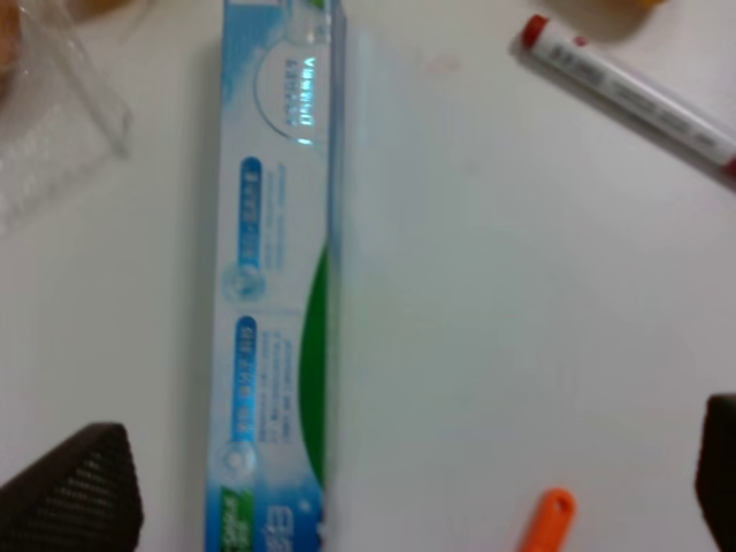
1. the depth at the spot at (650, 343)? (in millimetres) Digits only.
300
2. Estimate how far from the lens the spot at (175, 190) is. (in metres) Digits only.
0.331
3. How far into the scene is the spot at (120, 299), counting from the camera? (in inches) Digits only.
12.8
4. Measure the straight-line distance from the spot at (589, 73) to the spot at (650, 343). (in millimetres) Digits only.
120
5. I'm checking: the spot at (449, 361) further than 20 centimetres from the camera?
yes
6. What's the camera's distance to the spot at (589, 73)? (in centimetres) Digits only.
31.0
